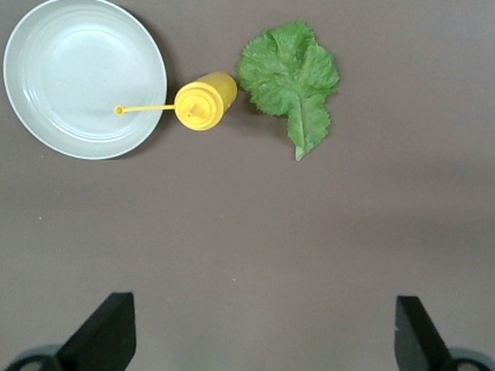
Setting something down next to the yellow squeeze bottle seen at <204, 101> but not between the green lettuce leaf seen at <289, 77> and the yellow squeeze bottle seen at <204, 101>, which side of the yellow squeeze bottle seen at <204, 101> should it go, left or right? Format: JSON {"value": "left"}
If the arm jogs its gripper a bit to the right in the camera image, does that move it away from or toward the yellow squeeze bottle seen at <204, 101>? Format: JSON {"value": "away from"}
